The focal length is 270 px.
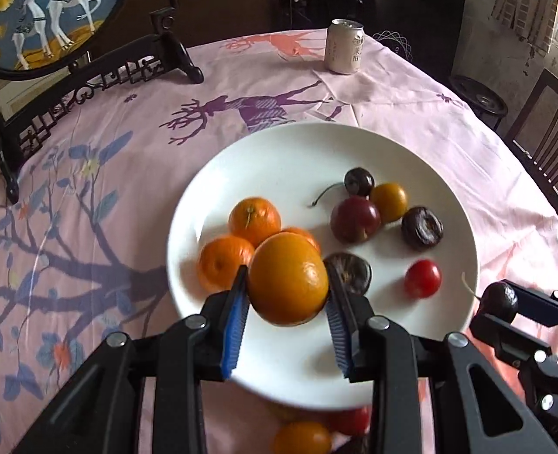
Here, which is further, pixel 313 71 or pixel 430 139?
pixel 313 71

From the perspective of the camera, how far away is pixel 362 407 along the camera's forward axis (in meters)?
0.137

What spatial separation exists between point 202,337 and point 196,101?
0.353 metres

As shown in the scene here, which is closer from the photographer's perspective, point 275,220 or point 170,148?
point 275,220

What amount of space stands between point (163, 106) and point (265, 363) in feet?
1.179

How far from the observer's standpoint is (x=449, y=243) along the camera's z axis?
0.204 metres

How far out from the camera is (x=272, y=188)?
0.811 feet

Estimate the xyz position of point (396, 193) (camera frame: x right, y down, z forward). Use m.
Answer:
(0.097, -0.026, 0.206)

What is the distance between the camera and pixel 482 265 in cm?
20.6

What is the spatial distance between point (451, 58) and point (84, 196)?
1.652 m

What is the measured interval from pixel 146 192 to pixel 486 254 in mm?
354

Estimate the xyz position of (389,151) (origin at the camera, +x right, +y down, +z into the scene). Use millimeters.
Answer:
(113, -75, 248)

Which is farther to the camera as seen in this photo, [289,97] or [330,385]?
[289,97]

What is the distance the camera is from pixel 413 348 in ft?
0.216

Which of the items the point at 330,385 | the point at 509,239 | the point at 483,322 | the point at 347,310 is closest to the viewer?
the point at 347,310

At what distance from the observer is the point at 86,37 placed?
0.815 feet

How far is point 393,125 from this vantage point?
1.011ft

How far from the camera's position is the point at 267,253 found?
0.103m

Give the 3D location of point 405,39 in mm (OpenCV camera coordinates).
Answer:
(594, -864, 922)

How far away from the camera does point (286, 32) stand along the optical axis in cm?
50.6

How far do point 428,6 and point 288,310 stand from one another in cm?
145.1

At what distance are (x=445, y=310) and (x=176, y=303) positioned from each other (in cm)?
19.8

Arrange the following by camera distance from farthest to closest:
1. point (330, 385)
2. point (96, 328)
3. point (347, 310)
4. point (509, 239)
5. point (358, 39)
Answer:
point (358, 39) → point (509, 239) → point (96, 328) → point (330, 385) → point (347, 310)
